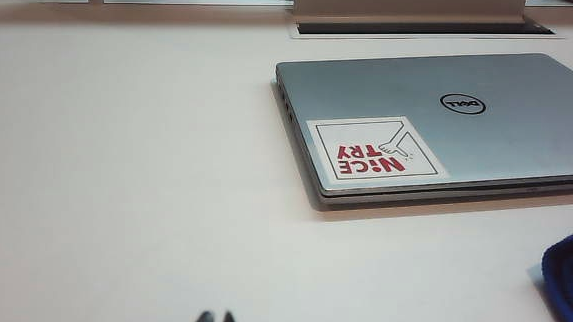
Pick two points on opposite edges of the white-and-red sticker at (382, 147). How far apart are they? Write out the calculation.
Physical span ≈ 9.0 cm
Endpoints: (317, 150), (427, 146)
Span in pixels = √((427 − 317)² + (150 − 146)²) = 110 px
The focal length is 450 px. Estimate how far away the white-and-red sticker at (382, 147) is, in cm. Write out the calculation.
Depth = focal length × physical span ÷ span in pixels = 450 × 9.0 ÷ 110 = 36.8 cm
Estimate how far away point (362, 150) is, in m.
0.360
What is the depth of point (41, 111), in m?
0.445
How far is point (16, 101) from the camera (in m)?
0.461
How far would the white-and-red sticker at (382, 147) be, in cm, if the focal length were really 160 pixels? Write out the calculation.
Depth = focal length × physical span ÷ span in pixels = 160 × 9.0 ÷ 110 = 13.1 cm
